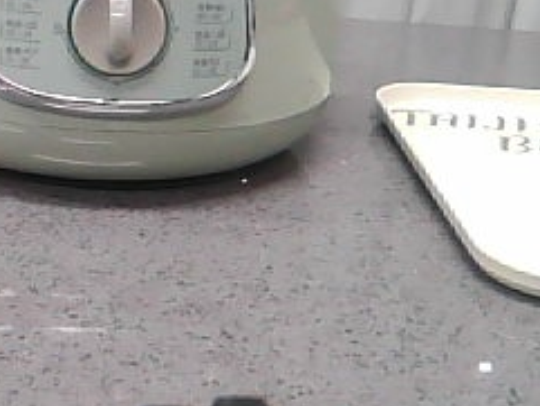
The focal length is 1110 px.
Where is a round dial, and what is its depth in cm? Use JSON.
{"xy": [117, 19], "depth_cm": 43.7}
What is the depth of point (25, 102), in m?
0.46
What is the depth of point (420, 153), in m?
0.55
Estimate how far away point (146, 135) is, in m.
0.47
